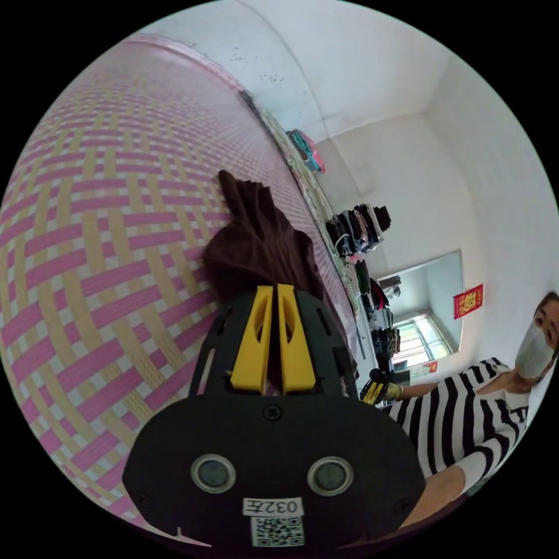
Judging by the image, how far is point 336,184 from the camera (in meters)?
2.014

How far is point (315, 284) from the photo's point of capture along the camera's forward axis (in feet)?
1.609

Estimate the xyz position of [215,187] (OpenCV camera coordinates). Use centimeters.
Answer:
(-12.2, -18.0, 25.4)

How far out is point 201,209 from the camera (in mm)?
213

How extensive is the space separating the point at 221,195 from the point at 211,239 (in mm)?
111

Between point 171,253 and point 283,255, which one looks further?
point 283,255

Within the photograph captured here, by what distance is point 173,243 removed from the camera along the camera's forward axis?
6.36 inches

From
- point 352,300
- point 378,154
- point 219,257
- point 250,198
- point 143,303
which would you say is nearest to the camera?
point 143,303

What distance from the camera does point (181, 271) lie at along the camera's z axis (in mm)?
164

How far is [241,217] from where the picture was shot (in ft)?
0.860

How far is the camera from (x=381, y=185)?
1782 millimetres

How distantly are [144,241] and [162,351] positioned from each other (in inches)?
4.34

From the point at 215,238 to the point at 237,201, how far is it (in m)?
0.100

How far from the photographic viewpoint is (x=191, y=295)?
0.547 ft

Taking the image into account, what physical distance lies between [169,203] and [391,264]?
106.40 inches

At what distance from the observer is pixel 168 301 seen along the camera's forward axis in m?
0.141

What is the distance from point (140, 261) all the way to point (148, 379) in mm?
109

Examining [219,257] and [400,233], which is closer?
[219,257]

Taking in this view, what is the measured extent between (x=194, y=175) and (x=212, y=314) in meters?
0.230

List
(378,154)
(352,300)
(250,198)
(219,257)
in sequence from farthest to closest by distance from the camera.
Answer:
1. (378,154)
2. (352,300)
3. (250,198)
4. (219,257)

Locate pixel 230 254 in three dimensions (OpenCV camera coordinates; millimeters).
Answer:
(-73, -44, 224)

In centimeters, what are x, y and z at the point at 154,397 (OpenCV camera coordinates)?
(-11.0, 9.7, 9.5)

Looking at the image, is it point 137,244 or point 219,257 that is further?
point 219,257
